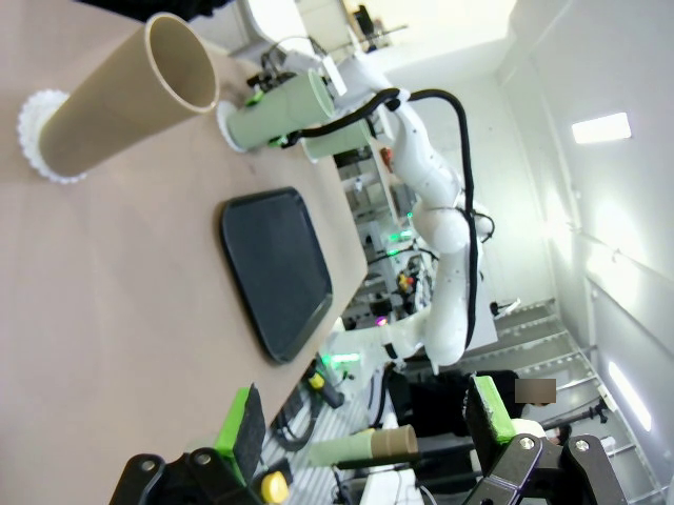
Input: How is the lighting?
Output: The room is brightly lit, with some overexposed areas.
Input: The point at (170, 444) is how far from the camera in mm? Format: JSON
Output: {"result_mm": 324}
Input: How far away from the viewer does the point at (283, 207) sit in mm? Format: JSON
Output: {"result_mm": 726}
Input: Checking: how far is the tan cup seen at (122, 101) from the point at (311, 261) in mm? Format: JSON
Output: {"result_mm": 591}
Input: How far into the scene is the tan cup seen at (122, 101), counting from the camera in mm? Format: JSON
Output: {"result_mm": 222}
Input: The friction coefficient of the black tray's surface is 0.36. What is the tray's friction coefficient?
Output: The tray's friction coefficient is 0.36.
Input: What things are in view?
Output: Cups, black tray, table, robot arms, gripper, ceiling lights
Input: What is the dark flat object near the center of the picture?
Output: A black tray
